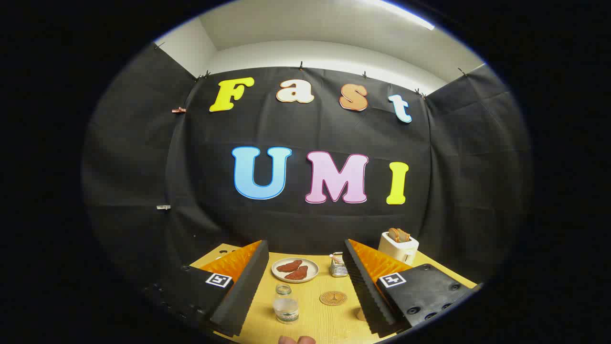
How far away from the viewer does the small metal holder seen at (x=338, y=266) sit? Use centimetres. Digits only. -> 50.9
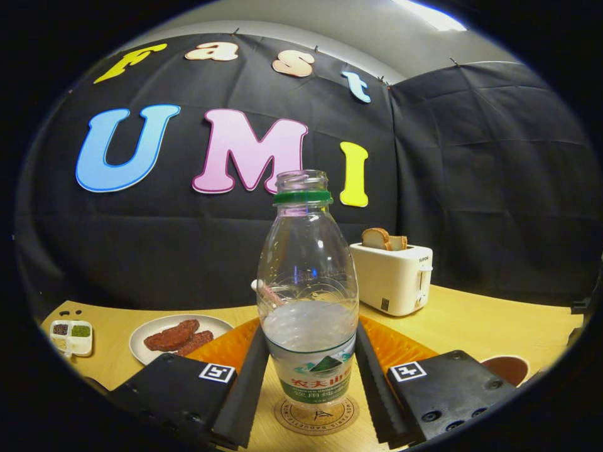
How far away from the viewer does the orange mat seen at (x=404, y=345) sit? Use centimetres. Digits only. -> 8.3
